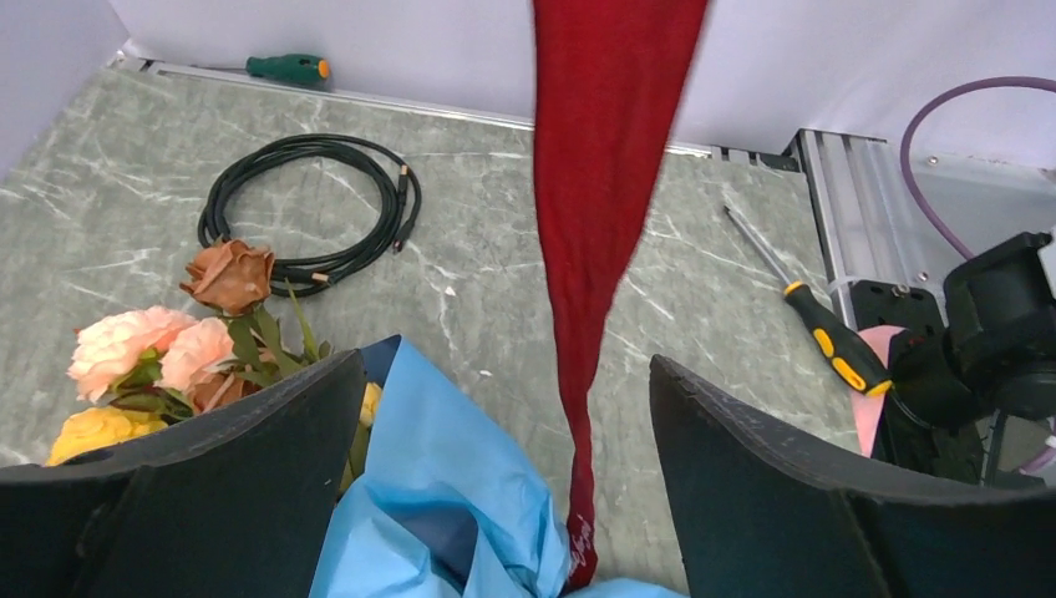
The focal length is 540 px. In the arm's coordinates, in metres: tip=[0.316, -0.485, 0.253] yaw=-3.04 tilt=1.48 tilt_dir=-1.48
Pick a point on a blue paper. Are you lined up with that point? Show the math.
Blue paper: pixel (445, 530)
Where the gripper would land if lowered straight down: (496, 501)
Offset right in the image ≈ -0.027 m
Offset up in the image ≈ -0.010 m
Image right, in the arm's axes = (cos(yaw), sin(yaw)) = (cos(-3.04), sin(-3.04)) = (-0.995, -0.101)
Image up, in the arm's axes = (-sin(yaw), cos(yaw)) = (0.101, -0.995)
Move = offset right × image right + offset up × image up = -0.027 × (-0.995, -0.101) + (-0.010) × (0.101, -0.995) = (0.026, 0.013) m
Target = tip + move = (0.316, -0.485) + (0.026, 0.013) = (0.342, -0.472) m
Distance to move = √(0.026² + 0.013²) = 0.029 m
Lined up (within 0.02 m)? 0.029 ≥ 0.02, so no
